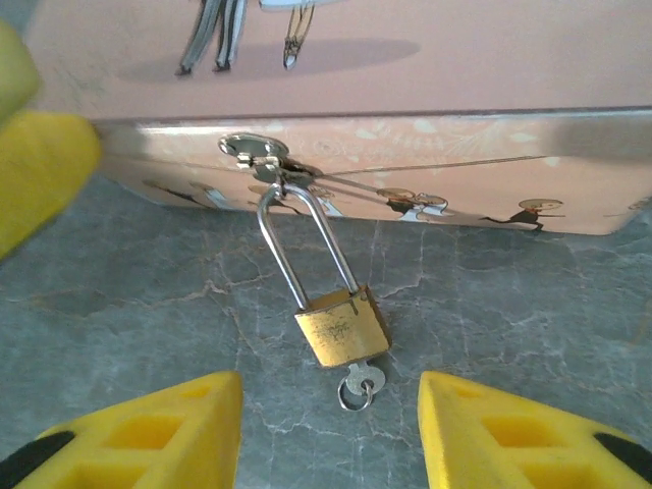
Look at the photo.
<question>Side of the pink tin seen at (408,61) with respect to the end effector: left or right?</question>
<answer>With respect to the fingers, the pink tin seen at (408,61) is located on the right.</answer>
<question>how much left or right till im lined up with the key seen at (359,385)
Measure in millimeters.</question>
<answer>Measured left/right from the fingertips, the key seen at (359,385) sits 12 millimeters right.</answer>
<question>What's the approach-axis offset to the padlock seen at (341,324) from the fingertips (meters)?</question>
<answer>The padlock seen at (341,324) lies ahead of the gripper tips, along the gripper axis, by 0.050 meters.</answer>
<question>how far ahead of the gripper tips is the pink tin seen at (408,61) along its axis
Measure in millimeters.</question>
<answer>Along the tool axis, the pink tin seen at (408,61) sits beyond the tool tip by 42 millimeters.</answer>
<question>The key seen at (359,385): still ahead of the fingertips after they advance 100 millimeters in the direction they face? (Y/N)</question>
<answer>N</answer>
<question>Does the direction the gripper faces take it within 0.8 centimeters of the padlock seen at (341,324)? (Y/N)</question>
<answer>N</answer>
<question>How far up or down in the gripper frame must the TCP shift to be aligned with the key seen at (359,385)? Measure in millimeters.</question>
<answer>In the gripper frame, the vertical correction needed to align with the key seen at (359,385) is 54 millimeters down.</answer>
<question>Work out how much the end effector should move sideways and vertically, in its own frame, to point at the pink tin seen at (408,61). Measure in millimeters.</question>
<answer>To center the pink tin seen at (408,61) on the tool axis, the gripper moves 19 millimeters right and 69 millimeters up.</answer>
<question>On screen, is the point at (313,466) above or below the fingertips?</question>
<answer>In the image, the point at (313,466) is below the fingertips.</answer>
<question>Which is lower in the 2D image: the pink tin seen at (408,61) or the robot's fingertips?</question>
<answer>In the 2D image, the robot's fingertips appear lower than the pink tin seen at (408,61).</answer>
